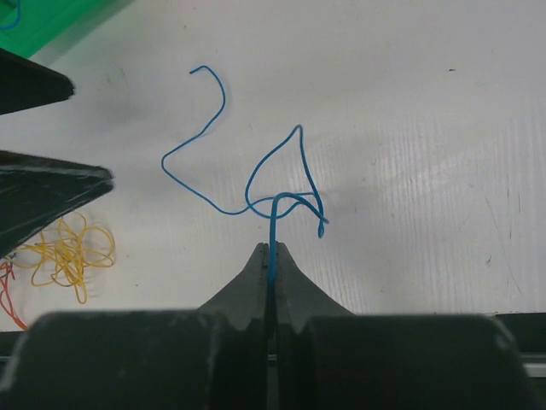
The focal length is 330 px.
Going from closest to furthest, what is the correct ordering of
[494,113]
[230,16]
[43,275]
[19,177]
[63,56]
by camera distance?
[19,177], [494,113], [230,16], [63,56], [43,275]

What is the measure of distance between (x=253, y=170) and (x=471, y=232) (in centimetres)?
17.2

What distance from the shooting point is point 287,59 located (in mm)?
259

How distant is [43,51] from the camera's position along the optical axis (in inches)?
12.19

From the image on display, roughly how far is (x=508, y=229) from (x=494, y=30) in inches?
5.44

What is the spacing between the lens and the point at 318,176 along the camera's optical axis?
0.864 feet

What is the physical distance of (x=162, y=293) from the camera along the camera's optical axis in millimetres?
307

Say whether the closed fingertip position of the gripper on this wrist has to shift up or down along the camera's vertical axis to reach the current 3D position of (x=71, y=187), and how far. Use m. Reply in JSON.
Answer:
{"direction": "up", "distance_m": 0.027}

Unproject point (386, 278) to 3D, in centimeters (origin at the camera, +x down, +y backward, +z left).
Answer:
(5.3, -25.9, -8.7)

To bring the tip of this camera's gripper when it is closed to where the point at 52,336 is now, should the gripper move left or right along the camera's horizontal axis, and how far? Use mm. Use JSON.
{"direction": "left", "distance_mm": 20}

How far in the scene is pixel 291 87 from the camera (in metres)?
0.261

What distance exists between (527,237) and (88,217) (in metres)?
0.367

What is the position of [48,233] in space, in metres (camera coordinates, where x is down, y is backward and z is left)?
(0.024, -0.329, 0.226)

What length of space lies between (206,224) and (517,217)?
0.780ft

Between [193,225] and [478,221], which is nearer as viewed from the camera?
[478,221]

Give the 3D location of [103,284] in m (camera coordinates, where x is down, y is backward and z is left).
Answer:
(0.072, -0.320, 0.165)

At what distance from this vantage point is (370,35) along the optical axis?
0.244 m

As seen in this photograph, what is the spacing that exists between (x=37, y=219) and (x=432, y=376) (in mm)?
163

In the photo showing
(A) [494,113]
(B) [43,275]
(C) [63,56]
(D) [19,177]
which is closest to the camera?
(D) [19,177]

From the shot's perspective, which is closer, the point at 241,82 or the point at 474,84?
the point at 474,84

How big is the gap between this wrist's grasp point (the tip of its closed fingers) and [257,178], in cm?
13.3

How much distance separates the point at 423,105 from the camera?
241 mm

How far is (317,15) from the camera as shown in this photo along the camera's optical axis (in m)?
0.251

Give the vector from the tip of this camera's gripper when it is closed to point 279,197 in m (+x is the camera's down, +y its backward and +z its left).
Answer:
(-0.027, -0.121, -0.006)

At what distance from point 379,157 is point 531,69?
0.113 meters

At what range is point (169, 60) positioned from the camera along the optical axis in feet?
0.923
